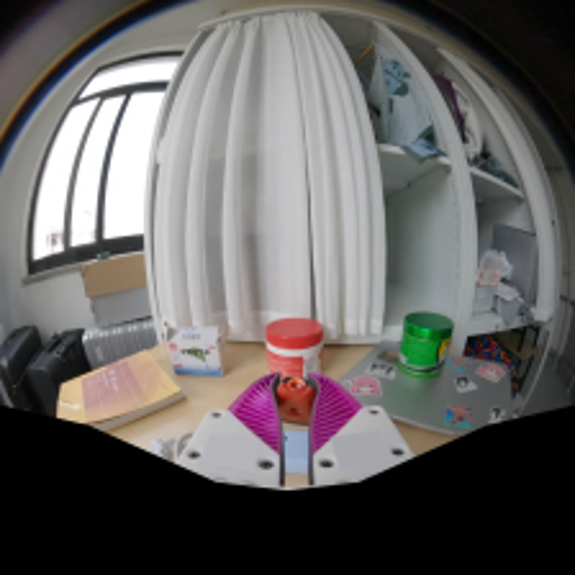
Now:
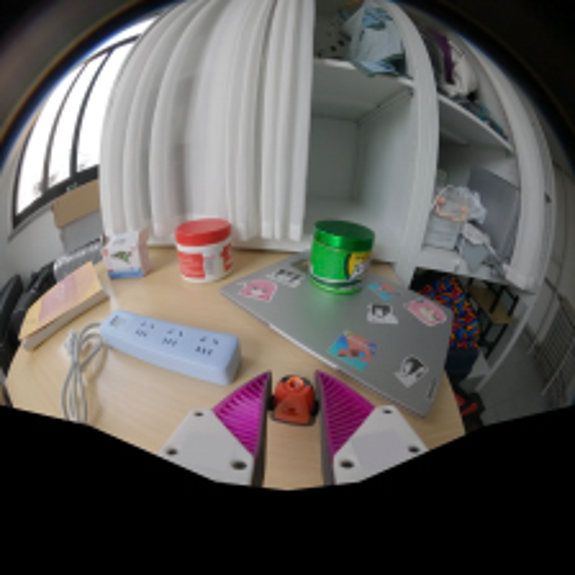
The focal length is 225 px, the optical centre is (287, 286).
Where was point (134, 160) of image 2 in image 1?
[200, 246]
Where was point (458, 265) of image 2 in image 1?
[498, 324]
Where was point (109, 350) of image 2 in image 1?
hidden
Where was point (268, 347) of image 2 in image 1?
hidden
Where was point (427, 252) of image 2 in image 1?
[475, 321]
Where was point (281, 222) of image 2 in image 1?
[365, 318]
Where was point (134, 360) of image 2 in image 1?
hidden
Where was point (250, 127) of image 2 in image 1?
[334, 224]
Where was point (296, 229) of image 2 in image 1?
[378, 324]
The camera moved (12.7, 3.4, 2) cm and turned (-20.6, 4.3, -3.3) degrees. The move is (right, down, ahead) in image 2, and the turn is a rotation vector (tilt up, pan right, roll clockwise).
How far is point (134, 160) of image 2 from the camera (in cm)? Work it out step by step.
Match in image 1: (200, 246)
Lens distortion: too large to triangulate
Depth ≈ 32.3 cm
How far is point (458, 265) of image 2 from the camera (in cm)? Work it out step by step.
Match in image 1: (498, 324)
Lens distortion: too large to triangulate
Depth ≈ 43.0 cm
